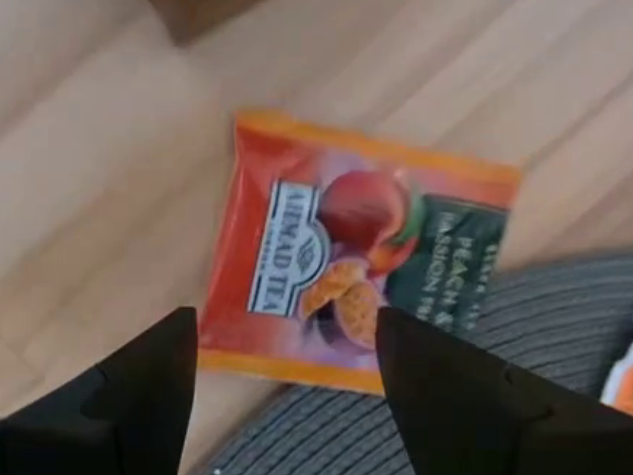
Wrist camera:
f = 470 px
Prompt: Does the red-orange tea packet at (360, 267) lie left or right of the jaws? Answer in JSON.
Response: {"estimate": "right"}

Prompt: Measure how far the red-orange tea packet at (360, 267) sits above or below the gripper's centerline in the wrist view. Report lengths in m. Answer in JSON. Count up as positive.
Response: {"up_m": 0.010}

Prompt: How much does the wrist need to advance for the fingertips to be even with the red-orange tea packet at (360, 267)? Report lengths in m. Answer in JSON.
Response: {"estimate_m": 0.016}

